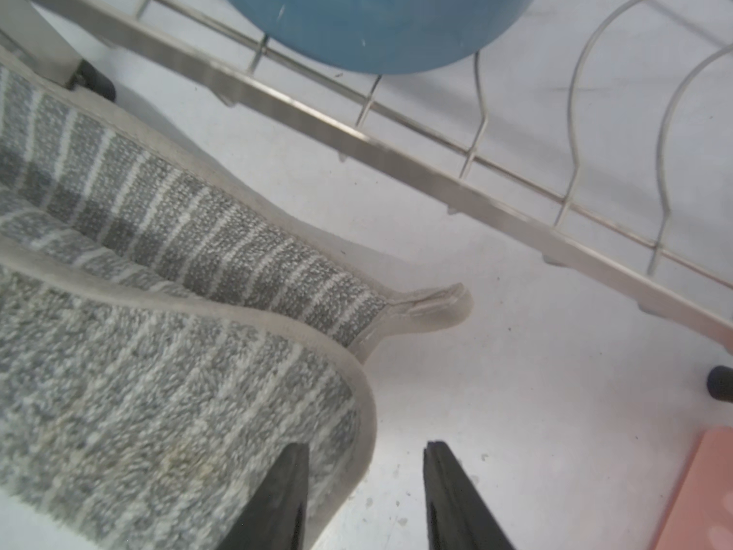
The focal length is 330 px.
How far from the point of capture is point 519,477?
5.65 inches

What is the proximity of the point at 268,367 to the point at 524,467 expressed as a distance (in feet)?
0.392

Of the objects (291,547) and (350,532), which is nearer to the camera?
(291,547)

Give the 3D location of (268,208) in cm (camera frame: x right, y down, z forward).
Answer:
(-4.0, -2.5, 13.3)

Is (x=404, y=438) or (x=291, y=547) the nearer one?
(x=291, y=547)

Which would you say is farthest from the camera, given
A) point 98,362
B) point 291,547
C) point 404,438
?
point 404,438

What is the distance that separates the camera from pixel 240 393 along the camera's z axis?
0.122 meters

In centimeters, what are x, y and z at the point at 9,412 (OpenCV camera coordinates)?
(-12.2, 4.4, 11.2)

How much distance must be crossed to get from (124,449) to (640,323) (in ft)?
0.734

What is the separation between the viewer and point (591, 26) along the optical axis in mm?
150

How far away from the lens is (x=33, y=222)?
0.383 feet

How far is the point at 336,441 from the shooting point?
0.408 ft

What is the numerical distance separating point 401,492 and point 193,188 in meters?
0.143

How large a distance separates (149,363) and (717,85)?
27.7 centimetres

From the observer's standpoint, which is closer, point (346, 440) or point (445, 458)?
point (445, 458)

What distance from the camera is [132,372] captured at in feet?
0.387

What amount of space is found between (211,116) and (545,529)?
0.219 metres

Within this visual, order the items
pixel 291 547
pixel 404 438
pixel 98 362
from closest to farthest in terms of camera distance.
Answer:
pixel 291 547, pixel 98 362, pixel 404 438

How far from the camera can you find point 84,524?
0.389 ft

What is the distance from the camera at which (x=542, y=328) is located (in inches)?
5.76

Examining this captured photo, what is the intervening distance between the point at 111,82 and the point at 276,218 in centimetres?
8.0

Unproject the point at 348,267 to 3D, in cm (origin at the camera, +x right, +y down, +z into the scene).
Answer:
(-0.8, -0.3, 13.5)

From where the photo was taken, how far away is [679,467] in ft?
0.501
